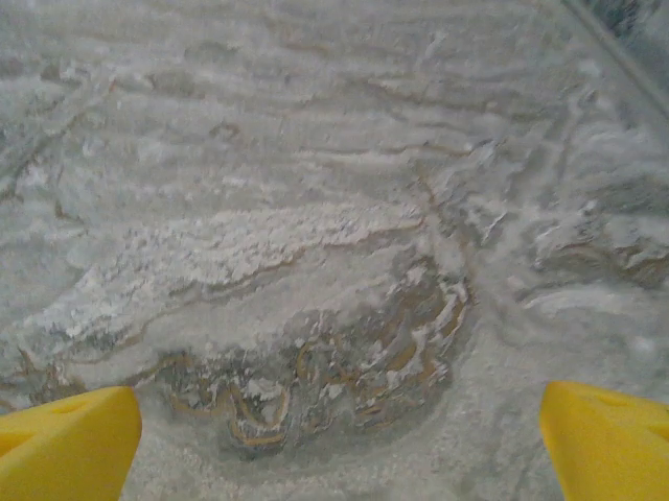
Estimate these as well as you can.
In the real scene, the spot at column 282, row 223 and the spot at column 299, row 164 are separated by 3.7 cm, point to point.
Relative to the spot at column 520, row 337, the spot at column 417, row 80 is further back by 9.3 cm.
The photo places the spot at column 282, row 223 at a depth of 17.4 cm.
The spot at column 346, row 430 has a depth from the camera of 12.8 cm.
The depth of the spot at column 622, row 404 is 7.7 cm.
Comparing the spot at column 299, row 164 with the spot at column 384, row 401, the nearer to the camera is the spot at column 384, row 401.
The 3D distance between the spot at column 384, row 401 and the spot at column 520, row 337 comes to 5.7 cm.
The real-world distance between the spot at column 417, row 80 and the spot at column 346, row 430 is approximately 20.0 cm.
